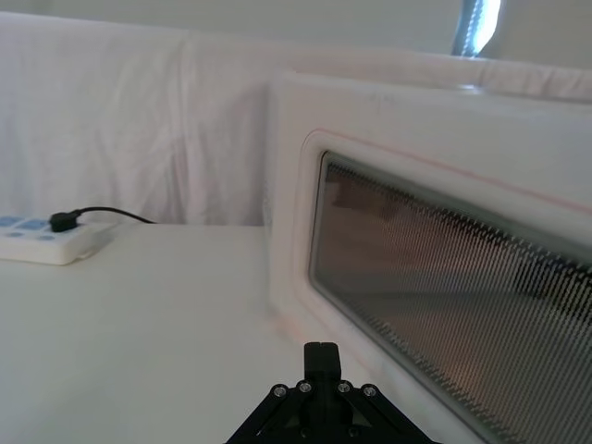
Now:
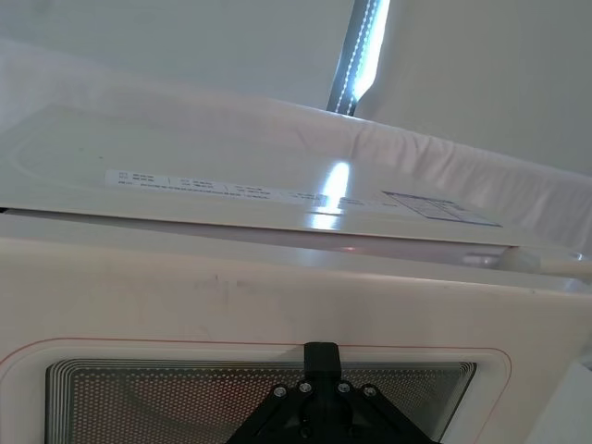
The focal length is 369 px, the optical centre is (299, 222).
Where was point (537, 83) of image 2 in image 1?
out of view
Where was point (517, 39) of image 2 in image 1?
out of view
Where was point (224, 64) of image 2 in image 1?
[363, 36]
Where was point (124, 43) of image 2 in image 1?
[293, 32]
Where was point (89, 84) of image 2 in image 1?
[289, 55]
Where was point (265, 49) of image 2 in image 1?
[395, 19]
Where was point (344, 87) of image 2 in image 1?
[466, 41]
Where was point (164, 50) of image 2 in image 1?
[319, 33]
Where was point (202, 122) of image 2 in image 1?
[360, 73]
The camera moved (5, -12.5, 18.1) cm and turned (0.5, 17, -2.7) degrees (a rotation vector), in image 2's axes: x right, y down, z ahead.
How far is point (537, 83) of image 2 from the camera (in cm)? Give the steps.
Same point in image 1: out of view, so can't triangulate
Depth ≈ 86.9 cm
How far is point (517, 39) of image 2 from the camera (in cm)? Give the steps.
Same point in image 1: out of view, so can't triangulate
Depth ≈ 80.8 cm
